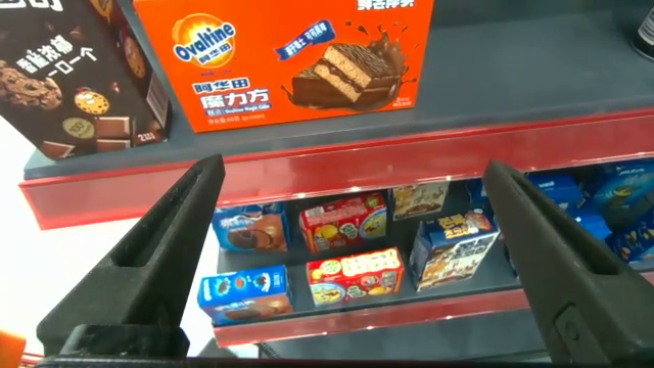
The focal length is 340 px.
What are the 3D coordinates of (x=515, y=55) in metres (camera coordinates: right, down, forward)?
(0.164, -0.117, 0.291)

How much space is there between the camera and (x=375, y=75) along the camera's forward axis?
0.195 meters

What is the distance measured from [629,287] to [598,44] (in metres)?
0.321

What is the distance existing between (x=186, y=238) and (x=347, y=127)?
0.143 meters

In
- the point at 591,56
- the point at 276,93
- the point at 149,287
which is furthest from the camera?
the point at 591,56

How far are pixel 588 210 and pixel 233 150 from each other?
0.538 m

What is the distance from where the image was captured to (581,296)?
0.247ft

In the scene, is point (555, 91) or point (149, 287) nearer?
point (149, 287)

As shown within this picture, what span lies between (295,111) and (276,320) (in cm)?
38.8

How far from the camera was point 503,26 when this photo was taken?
1.053ft

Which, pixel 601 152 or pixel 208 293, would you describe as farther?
pixel 208 293

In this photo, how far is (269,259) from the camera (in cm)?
55.3

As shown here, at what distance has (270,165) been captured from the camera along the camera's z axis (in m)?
0.216

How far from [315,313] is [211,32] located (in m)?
0.433

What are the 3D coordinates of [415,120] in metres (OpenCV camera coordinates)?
(0.058, -0.046, 0.222)

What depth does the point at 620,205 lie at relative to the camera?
0.558 meters

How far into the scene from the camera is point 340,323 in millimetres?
513

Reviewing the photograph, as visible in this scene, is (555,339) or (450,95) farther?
(450,95)

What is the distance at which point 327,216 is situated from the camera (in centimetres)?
50.9

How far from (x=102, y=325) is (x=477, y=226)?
0.456 metres

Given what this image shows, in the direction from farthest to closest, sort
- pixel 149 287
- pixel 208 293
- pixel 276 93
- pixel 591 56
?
pixel 208 293 → pixel 591 56 → pixel 276 93 → pixel 149 287

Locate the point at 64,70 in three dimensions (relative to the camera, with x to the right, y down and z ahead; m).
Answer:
(-0.131, -0.059, 0.164)

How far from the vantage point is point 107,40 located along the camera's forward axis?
15.9cm
